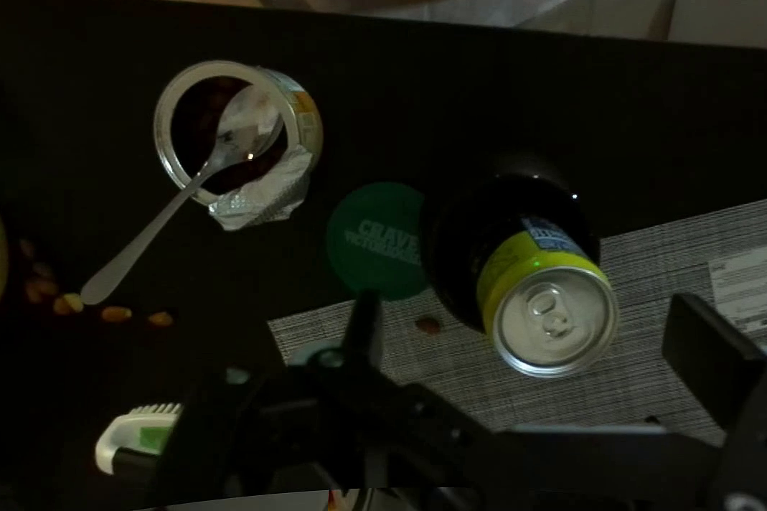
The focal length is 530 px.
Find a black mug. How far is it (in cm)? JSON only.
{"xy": [455, 242], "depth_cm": 27.7}
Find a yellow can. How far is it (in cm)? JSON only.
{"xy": [554, 321], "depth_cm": 23.0}
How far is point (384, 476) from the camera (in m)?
0.099
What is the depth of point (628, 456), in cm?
8.9
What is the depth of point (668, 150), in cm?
36.0
